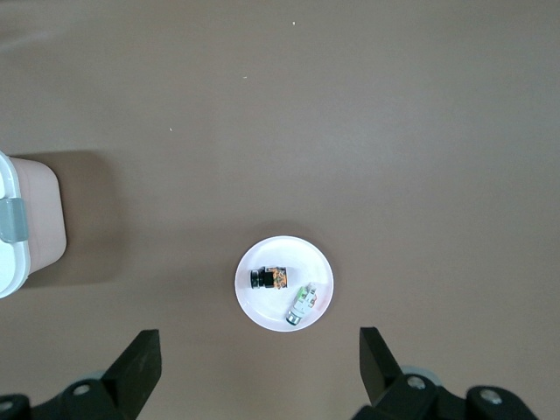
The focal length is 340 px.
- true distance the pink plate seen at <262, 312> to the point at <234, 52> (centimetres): 48.5
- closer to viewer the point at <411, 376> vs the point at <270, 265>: point at <411, 376>
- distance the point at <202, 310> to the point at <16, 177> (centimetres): 37.7
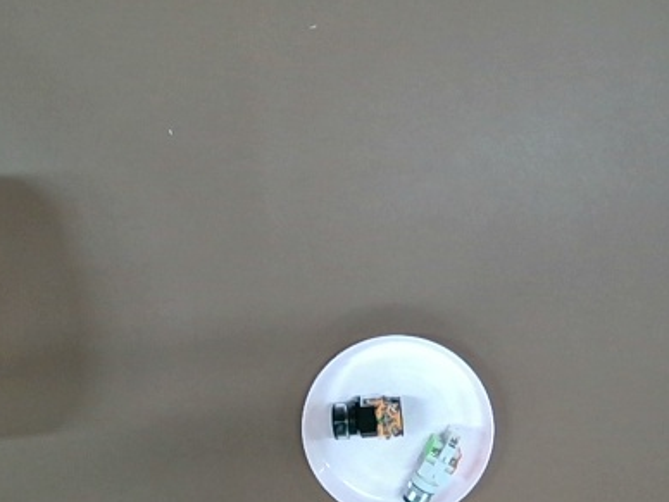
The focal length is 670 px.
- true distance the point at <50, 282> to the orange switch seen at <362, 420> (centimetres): 33.4
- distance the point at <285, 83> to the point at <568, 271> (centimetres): 32.0
